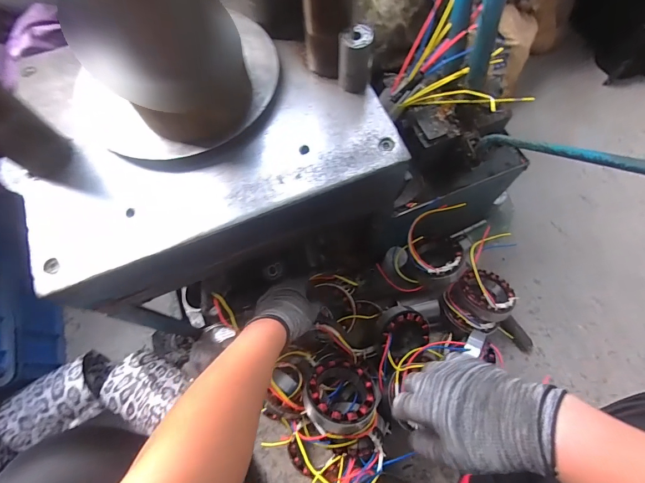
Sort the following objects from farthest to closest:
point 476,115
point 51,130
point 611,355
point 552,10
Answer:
point 552,10 > point 611,355 > point 476,115 > point 51,130

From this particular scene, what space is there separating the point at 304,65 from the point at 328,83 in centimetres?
4.4

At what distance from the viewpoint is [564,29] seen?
3.426ft

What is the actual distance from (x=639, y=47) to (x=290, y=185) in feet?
3.930

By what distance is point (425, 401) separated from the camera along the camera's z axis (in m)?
0.328

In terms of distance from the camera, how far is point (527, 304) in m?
0.800

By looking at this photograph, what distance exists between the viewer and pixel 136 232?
497mm

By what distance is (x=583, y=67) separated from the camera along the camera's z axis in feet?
3.390

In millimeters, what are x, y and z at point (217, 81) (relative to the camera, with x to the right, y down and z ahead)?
(-119, -182, 392)

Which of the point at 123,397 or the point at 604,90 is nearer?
the point at 123,397

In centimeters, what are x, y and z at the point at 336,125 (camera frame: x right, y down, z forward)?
(1.9, -15.4, 45.6)

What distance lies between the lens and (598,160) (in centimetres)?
32.7

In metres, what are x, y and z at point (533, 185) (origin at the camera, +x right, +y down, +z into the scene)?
(0.525, -0.139, 0.856)

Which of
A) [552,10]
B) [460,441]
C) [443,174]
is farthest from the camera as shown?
[552,10]

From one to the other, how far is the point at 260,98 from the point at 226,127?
0.204ft

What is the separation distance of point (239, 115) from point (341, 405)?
48.7cm

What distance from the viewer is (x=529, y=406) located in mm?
274

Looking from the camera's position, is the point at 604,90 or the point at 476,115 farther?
the point at 604,90

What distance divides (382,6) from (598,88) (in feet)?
2.755

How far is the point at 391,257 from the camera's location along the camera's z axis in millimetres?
697

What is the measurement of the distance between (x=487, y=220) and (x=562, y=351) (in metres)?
0.334

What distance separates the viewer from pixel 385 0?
0.563 metres

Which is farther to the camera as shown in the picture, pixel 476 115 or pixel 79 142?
pixel 476 115
